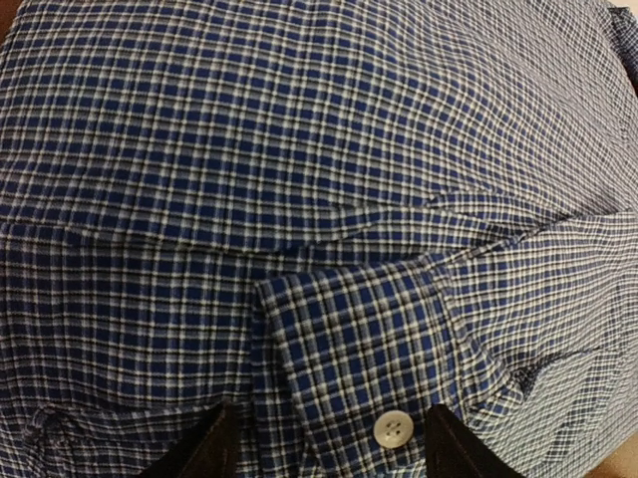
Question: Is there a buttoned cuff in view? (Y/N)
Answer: Y

